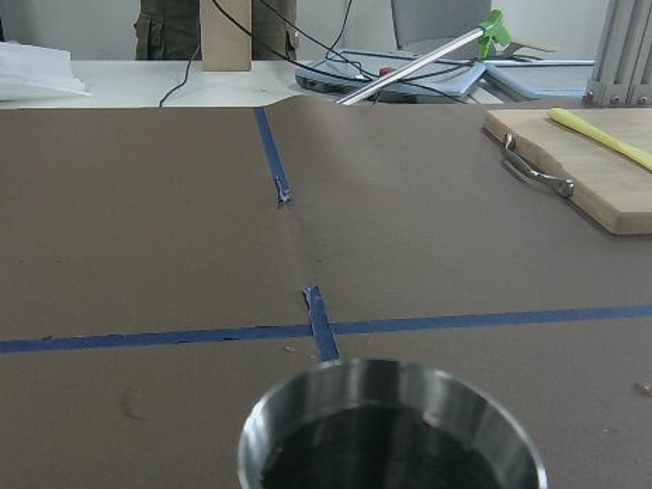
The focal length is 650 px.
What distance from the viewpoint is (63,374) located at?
0.294 meters

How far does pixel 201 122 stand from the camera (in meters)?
0.624

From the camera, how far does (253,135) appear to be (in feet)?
1.971

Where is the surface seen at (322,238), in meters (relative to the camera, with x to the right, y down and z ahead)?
(-0.002, -0.004, 0.425)

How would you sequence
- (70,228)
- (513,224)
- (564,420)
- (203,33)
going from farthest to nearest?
(203,33), (513,224), (70,228), (564,420)

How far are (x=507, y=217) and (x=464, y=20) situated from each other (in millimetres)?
2035

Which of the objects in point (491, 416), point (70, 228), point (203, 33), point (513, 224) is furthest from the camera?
point (203, 33)

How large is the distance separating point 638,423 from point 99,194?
36.9 cm

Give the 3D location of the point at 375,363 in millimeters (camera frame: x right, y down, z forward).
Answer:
(13, 31, 169)

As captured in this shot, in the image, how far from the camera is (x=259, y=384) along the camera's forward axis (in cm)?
29.5

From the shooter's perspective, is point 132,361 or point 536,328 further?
point 536,328

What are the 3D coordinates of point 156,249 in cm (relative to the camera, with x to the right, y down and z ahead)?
(-10.5, 0.3, 40.2)

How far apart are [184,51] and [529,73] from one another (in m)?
0.818

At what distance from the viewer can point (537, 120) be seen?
2.023ft

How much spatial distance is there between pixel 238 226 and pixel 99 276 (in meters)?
0.101

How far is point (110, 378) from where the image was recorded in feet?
0.963

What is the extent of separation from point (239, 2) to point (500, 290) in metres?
0.971

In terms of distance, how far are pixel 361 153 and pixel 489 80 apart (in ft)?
2.360

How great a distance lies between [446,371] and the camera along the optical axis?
31.0 cm

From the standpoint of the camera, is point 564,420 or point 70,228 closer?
point 564,420

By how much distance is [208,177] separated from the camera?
50.5cm

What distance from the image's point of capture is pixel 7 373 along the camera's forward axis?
293 millimetres

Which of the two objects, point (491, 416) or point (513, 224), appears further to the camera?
point (513, 224)
